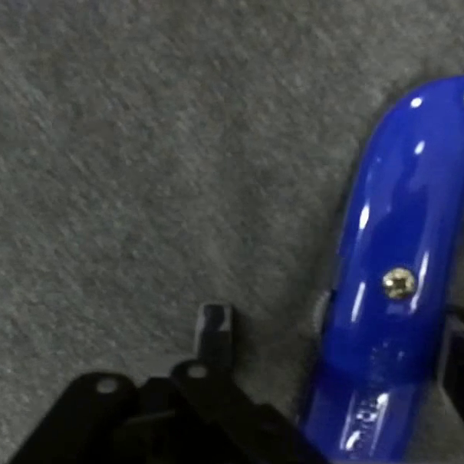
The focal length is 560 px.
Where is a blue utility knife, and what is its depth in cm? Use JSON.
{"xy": [384, 315], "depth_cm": 15.7}
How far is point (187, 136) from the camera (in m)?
0.157
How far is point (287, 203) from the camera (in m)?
0.160
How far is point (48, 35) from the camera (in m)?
0.153
